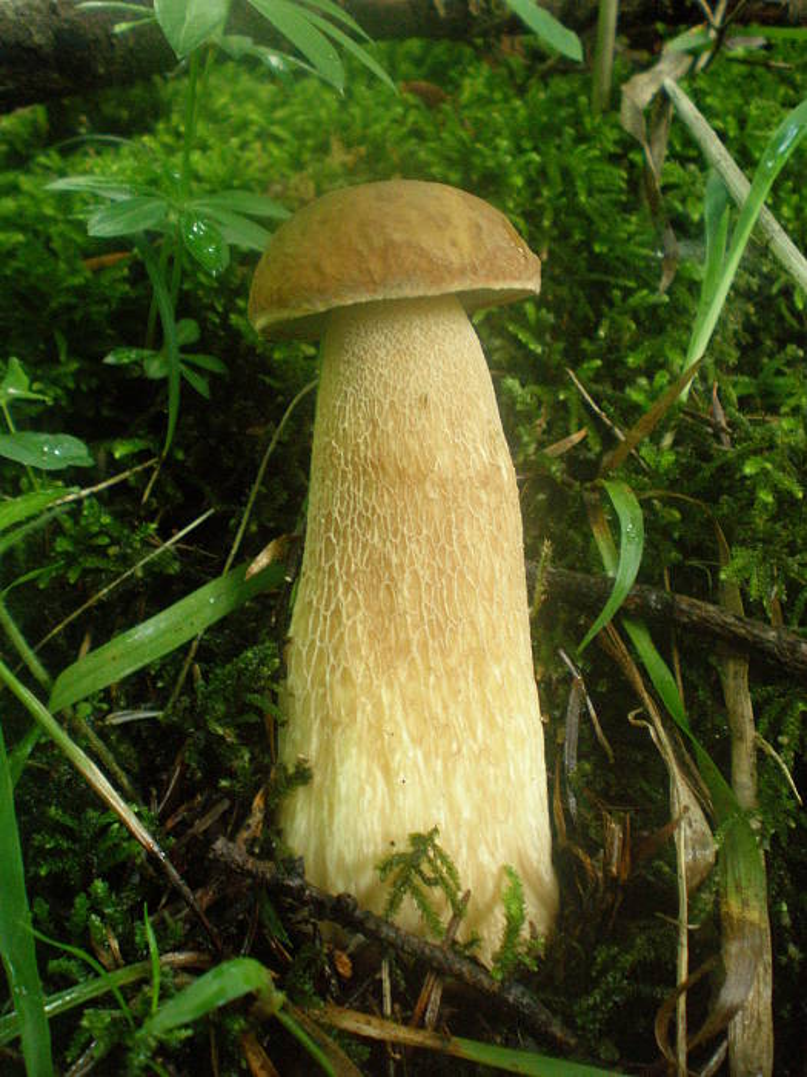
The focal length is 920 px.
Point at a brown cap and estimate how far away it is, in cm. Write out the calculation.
Location: (388, 254)
Edges: (255, 273), (520, 239)
Apparent size = sqrt((520 - 255)**2 + (273 - 239)**2) = 267 px
True size ~ 5.2 cm
Depth = focal length * true size / apparent size = 920 * 5.2 / 267 = 17.9 cm
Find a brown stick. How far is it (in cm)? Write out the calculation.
Location: (398, 939)
Edges: (214, 843), (577, 1043)
Apparent size = sqrt((577 - 214)**2 + (1043 - 843)**2) = 414 px
True size ~ 7.4 cm
Depth = focal length * true size / apparent size = 920 * 7.4 / 414 = 16.4 cm
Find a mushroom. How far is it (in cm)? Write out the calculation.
Location: (409, 550)
Edges: (385, 186), (421, 931)
Apparent size = sqrt((421 - 385)**2 + (931 - 186)**2) = 746 px
True size ~ 15.3 cm
Depth = focal length * true size / apparent size = 920 * 15.3 / 746 = 18.9 cm
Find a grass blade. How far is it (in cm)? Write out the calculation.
Location: (455, 1045)
Edges: (308, 1011), (615, 1076)
Apparent size = sqrt((615 - 308)**2 + (1076 - 1011)**2) = 314 px
True size ~ 5.5 cm
Depth = focal length * true size / apparent size = 920 * 5.5 / 314 = 16.1 cm
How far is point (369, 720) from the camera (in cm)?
18.4
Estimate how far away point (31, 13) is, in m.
0.24
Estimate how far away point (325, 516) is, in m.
0.20
